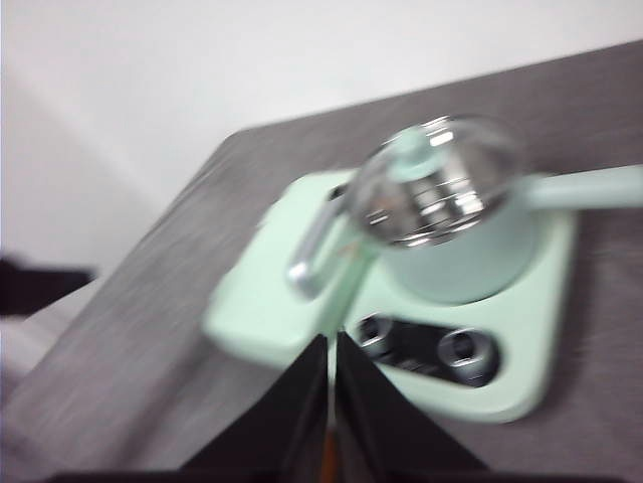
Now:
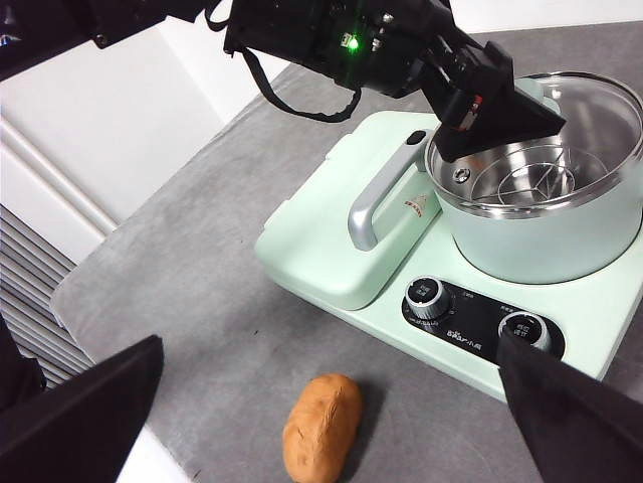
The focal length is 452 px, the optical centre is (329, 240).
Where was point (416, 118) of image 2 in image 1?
[336, 175]
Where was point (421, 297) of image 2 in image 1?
[370, 335]
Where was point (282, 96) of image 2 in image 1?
[216, 175]
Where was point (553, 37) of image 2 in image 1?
[446, 89]
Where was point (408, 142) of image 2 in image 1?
[332, 196]
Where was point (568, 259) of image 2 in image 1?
[487, 273]
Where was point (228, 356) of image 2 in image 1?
[193, 440]
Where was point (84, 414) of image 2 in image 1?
on the gripper
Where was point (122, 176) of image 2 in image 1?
hidden
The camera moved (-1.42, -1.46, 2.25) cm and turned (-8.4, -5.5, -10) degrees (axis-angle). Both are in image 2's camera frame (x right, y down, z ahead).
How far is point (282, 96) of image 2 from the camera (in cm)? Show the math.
Same point in image 1: (216, 175)
Lens distortion: small
With the camera's turn undone = (216, 175) rotated by (8.4, 5.5, 10) degrees = (277, 92)
Parallax in x = 277 - 282 = -5 px, too small to triangulate
Depth by eye: about 97.5 cm
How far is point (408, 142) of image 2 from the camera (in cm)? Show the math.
Same point in image 1: (332, 196)
Lens distortion: small
With the camera's turn undone = (332, 196) rotated by (8.4, 5.5, 10) degrees = (390, 133)
Parallax in x = 390 - 408 = -18 px
Pixels from centre = 390 - 329 = 61 px
Depth = (focal length * move right - pixels from centre * move ahead) / parallax = (452 * (-1.42) - 61 * 2.25) / (-18) = (-641.84 - 137.25) / (-18) = -779.09 / (-18) = 43.3 cm
